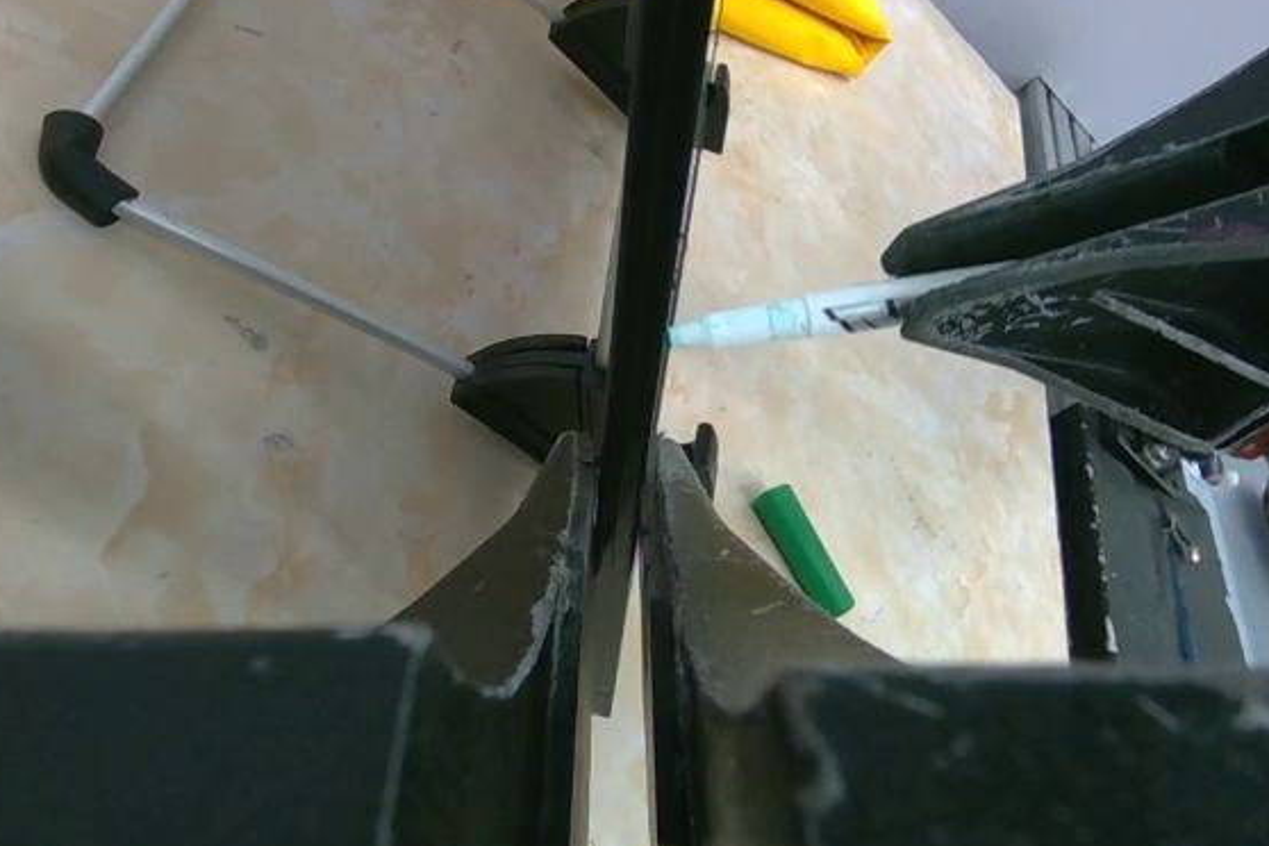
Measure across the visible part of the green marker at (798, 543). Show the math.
True span ≈ 4.1 cm
Edge pixels: (768, 492), (841, 613)
Apparent span = sqrt((841 - 768)^2 + (613 - 492)^2) = 141 px
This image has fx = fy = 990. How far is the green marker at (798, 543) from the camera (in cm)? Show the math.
Depth = focal length * true span / apparent span = 990 * 4.1 / 141 = 28.8 cm
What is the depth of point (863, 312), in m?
0.205
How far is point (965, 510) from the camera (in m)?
0.382
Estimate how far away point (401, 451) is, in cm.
22.4
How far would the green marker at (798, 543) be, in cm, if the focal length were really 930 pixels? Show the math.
Depth = focal length * true span / apparent span = 930 * 4.1 / 141 = 27.0 cm
